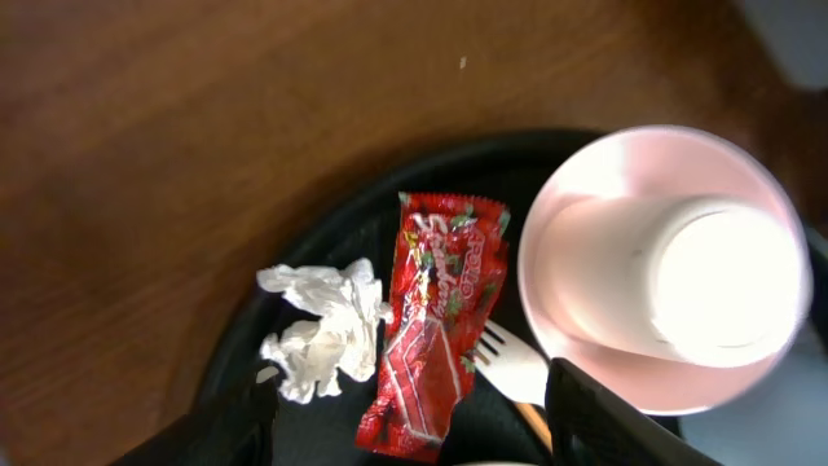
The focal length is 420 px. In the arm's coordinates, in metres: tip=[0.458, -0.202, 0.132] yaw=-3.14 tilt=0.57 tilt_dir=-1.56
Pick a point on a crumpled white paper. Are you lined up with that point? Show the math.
Crumpled white paper: pixel (321, 329)
Spot straight below the gripper: (414, 327)
Error right in the picture ≈ -0.046 m
Error up in the picture ≈ 0.000 m
Picture right, in the arm's axes = (cos(yaw), sin(yaw)) = (cos(-3.14), sin(-3.14)) = (-1.000, -0.002)
Picture up, in the arm's axes = (-sin(yaw), cos(yaw)) = (0.002, -1.000)
Move = error right × picture right + error up × picture up = -0.046 × (-1.000, -0.002) + 0.000 × (0.002, -1.000) = (0.046, 0.000) m
New position = tip + move = (0.458, -0.202) + (0.046, 0.000) = (0.504, -0.202) m
Distance to move = √(0.046² + 0.000²) = 0.046 m
Lined up (within 0.02 m)? 0.046 ≥ 0.02, so no
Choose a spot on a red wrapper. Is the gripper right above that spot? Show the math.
Red wrapper: pixel (434, 322)
Spot straight below the gripper: (414, 327)
Error right in the picture ≈ 0.010 m
Error up in the picture ≈ 0.003 m
Picture right, in the arm's axes = (cos(yaw), sin(yaw)) = (cos(-3.14), sin(-3.14)) = (-1.000, -0.002)
Picture up, in the arm's axes = (-sin(yaw), cos(yaw)) = (0.002, -1.000)
Move = error right × picture right + error up × picture up = 0.010 × (-1.000, -0.002) + 0.003 × (0.002, -1.000) = (-0.010, -0.003) m
New position = tip + move = (0.458, -0.202) + (-0.010, -0.003) = (0.448, -0.205) m
Distance to move = √((-0.010)² + (-0.003)²) = 0.010 m
Lined up (within 0.02 m)? 0.010 < 0.02, so yes
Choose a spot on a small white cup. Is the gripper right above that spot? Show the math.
Small white cup: pixel (697, 280)
Spot straight below the gripper: (414, 327)
Error right in the picture ≈ 0.101 m
Error up in the picture ≈ 0.025 m
Picture right, in the arm's axes = (cos(yaw), sin(yaw)) = (cos(-3.14), sin(-3.14)) = (-1.000, -0.002)
Picture up, in the arm's axes = (-sin(yaw), cos(yaw)) = (0.002, -1.000)
Move = error right × picture right + error up × picture up = 0.101 × (-1.000, -0.002) + 0.025 × (0.002, -1.000) = (-0.101, -0.025) m
New position = tip + move = (0.458, -0.202) + (-0.101, -0.025) = (0.357, -0.227) m
Distance to move = √((-0.101)² + (-0.025)²) = 0.104 m
Lined up (within 0.02 m)? 0.104 ≥ 0.02, so no
